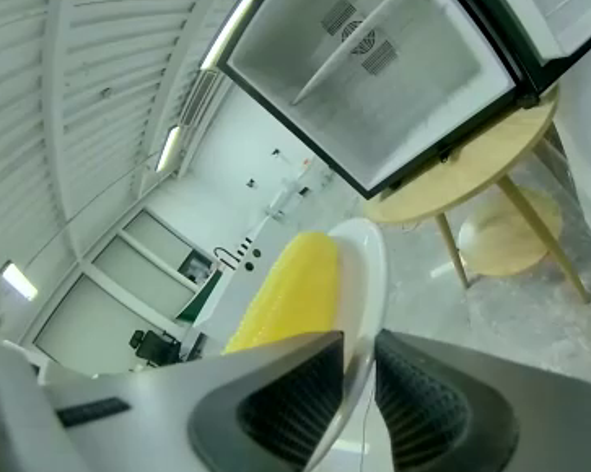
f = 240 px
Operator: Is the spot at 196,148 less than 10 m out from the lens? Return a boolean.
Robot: True
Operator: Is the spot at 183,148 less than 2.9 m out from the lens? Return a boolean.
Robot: False
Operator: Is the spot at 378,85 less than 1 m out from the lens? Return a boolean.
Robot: True
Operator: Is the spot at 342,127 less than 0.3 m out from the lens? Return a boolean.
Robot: False
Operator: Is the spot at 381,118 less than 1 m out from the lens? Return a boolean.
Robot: True
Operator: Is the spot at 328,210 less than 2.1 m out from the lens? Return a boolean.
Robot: False
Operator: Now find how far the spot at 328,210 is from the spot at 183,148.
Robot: 3.868 m
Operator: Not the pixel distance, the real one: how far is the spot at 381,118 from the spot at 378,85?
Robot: 0.091 m
